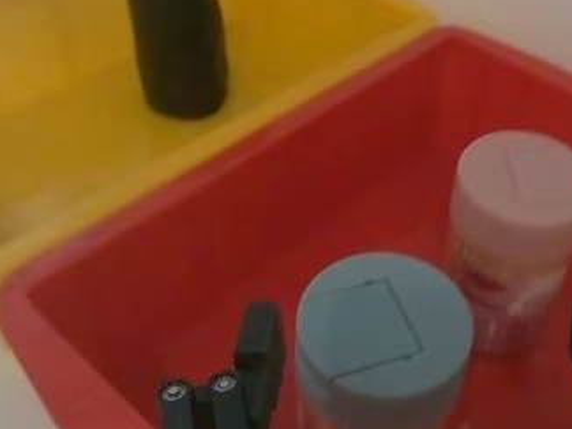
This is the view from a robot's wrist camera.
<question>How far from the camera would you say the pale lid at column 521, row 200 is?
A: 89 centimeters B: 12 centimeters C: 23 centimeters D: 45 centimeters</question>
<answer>C</answer>
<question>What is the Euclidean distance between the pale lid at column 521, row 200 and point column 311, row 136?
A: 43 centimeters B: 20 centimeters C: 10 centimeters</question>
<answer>C</answer>
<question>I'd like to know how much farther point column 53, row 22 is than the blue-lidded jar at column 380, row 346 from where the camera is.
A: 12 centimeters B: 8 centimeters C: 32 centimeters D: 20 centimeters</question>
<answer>D</answer>
